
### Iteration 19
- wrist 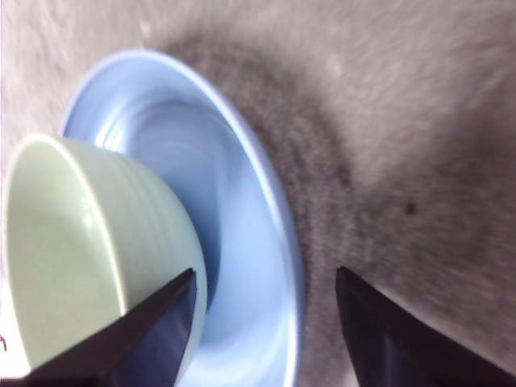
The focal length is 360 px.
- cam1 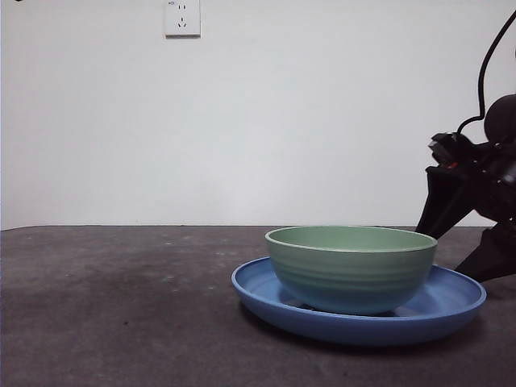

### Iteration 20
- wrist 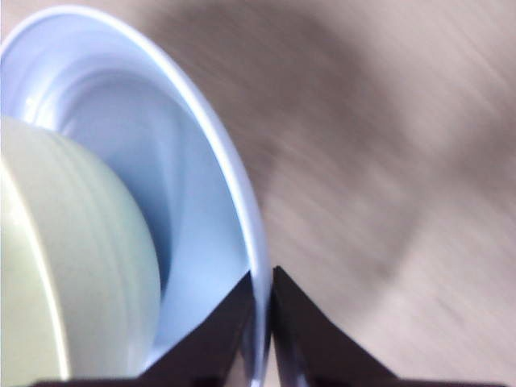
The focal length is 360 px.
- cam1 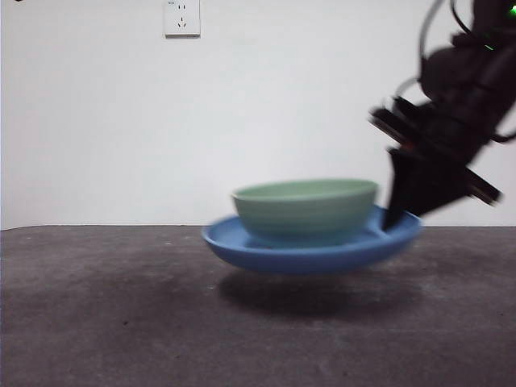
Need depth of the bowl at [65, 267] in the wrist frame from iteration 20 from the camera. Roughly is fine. Approx. 0.10 metres
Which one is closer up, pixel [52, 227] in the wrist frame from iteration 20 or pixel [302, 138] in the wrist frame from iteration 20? Pixel [52, 227] in the wrist frame from iteration 20
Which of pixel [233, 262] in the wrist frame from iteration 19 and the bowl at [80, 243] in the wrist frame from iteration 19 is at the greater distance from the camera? The bowl at [80, 243] in the wrist frame from iteration 19
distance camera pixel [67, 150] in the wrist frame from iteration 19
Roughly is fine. Approx. 0.13 metres
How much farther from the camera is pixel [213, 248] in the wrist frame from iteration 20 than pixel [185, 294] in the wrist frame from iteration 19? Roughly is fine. 0.04 metres
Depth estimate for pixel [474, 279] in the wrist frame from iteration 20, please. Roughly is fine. Approx. 0.14 metres
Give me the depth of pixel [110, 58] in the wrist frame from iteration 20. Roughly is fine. Approx. 0.15 metres
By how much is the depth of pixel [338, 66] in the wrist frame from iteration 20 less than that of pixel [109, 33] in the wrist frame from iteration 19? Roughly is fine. 0.07 metres
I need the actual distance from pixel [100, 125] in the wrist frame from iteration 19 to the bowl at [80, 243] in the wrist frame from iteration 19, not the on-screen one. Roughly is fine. Approx. 0.07 metres
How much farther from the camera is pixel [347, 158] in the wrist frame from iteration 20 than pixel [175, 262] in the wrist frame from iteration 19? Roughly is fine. 0.03 metres
